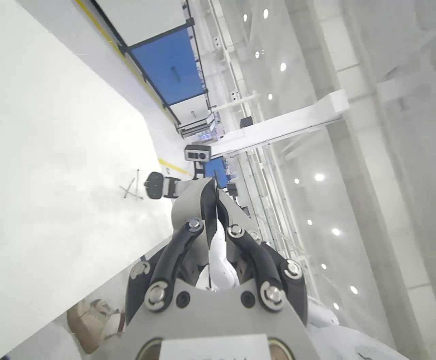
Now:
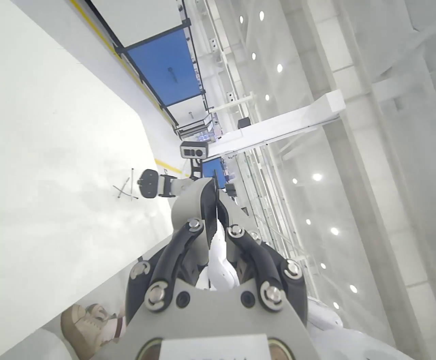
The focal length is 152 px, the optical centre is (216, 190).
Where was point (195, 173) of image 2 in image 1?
[197, 175]
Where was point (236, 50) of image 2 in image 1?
[239, 49]
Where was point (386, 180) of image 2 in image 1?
[389, 181]
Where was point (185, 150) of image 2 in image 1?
[189, 153]
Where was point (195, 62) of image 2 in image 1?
[198, 61]
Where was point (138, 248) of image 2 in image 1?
[142, 247]
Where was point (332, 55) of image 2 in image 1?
[337, 55]
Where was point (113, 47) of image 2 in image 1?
[117, 46]
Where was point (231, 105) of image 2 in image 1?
[234, 104]
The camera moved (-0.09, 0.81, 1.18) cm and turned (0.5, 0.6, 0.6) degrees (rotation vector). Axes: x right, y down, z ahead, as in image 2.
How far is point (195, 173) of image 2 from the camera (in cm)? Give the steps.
Same point in image 1: (197, 175)
Lens distortion: small
Corrected for the turn = (197, 175) rotated by (-0.5, -0.6, -0.6) degrees = (195, 177)
Shift in y = 177 - 173 = 4 px, too small to triangulate
Estimated depth ~ 42.4 cm
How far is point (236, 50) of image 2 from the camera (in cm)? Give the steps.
Same point in image 1: (239, 49)
Lens distortion: small
Corrected for the turn = (239, 49) rotated by (-0.5, -0.6, -0.6) degrees = (236, 51)
Shift in y = 51 - 50 = 1 px, too small to triangulate
Estimated depth ~ 456.6 cm
